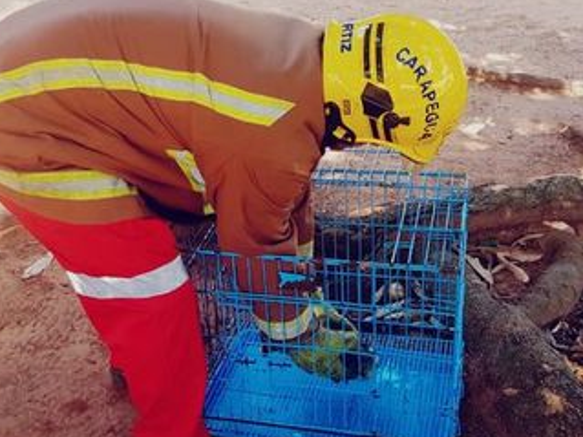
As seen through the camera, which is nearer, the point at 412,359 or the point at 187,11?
the point at 187,11

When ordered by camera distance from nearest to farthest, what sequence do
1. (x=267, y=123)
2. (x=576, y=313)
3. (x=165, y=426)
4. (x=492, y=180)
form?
1. (x=267, y=123)
2. (x=165, y=426)
3. (x=576, y=313)
4. (x=492, y=180)

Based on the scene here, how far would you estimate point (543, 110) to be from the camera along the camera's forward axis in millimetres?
5756

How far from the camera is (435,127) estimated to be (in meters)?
2.01

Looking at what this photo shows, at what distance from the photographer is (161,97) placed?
2.08m

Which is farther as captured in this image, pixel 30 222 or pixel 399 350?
pixel 399 350

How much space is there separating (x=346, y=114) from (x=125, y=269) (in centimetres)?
83

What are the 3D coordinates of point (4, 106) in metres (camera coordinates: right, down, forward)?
(-0.83, -0.32, 2.10)

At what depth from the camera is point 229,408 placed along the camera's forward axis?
9.03ft

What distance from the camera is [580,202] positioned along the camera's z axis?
3.38 metres

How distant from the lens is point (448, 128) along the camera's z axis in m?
2.04

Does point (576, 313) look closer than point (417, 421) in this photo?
No

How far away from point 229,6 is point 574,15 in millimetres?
7825

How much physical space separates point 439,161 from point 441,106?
2.95 m

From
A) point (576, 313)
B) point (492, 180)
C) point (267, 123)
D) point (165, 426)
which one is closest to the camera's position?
point (267, 123)

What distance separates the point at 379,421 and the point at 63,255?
126 centimetres

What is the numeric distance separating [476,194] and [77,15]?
2233 millimetres

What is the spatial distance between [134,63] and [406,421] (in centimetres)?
157

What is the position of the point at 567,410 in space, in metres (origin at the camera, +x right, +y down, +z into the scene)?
(0.96, 0.67, 2.38)

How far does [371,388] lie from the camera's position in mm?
2662

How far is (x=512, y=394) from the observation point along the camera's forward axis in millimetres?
2536

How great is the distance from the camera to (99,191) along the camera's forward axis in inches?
84.5

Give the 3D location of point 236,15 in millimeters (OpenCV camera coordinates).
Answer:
(-162, -608, 2122)
